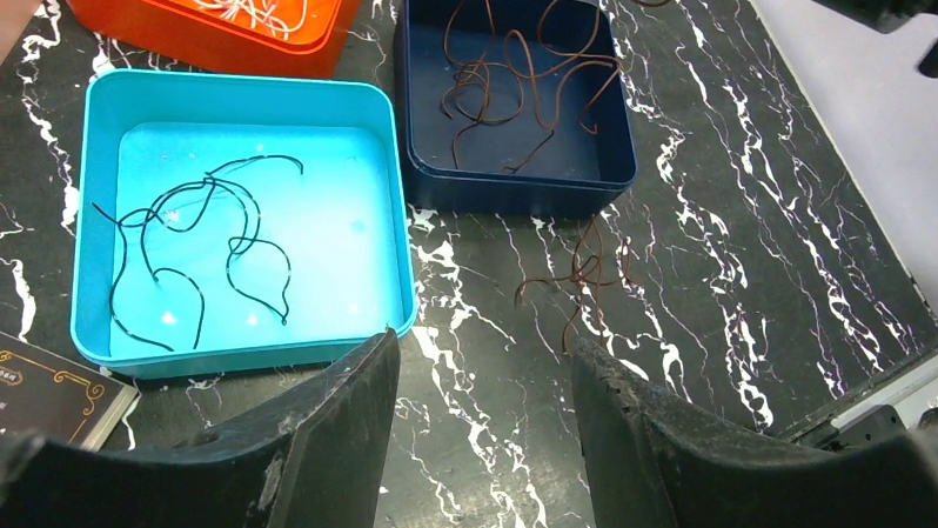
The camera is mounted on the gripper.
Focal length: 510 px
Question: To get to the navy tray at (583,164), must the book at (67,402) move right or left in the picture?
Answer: Right.

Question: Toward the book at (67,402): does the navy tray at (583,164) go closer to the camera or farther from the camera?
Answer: Closer.

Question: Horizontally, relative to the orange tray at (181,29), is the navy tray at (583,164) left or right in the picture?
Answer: Right.

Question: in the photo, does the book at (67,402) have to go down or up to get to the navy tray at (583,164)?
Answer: Up.

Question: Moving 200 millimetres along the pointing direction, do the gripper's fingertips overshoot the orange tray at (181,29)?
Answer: Nope.

